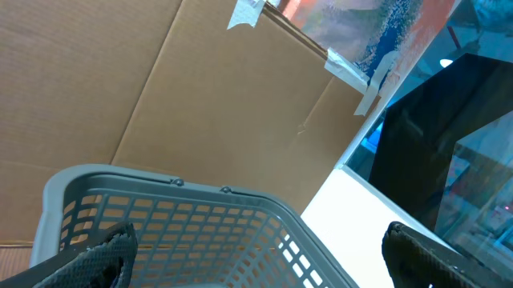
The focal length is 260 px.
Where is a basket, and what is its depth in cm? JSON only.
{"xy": [223, 238], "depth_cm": 53.4}
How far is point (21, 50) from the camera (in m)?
0.326
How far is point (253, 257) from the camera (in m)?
0.558
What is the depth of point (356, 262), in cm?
71.0
